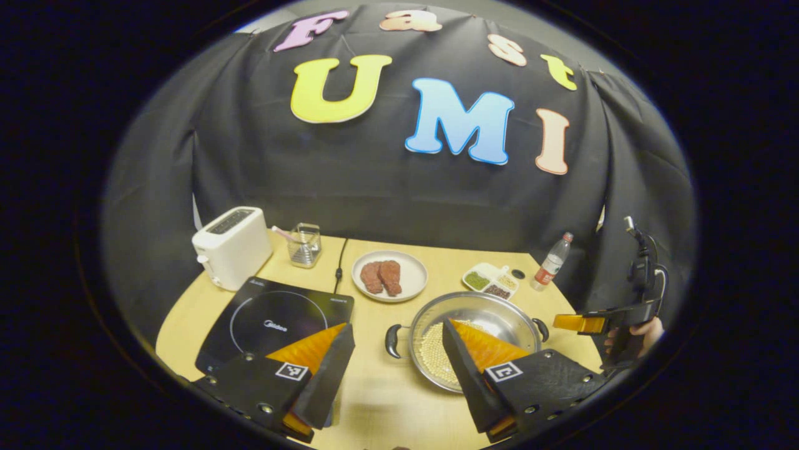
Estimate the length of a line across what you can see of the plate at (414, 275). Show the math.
Real size ≈ 22.4 cm
Edge pixels: (351, 276), (427, 276)
Apparent size = 427 − 351 = 76 px
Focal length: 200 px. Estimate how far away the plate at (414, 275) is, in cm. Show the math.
Distance = focal length × real size / apparent size = 200 × 22.4 / 76 = 58.9 cm
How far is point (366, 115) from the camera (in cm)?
55.5
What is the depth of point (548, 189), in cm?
67.7
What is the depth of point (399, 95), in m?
0.52
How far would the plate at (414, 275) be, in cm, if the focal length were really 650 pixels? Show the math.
Distance = focal length × real size / apparent size = 650 × 22.4 / 76 = 191.6 cm
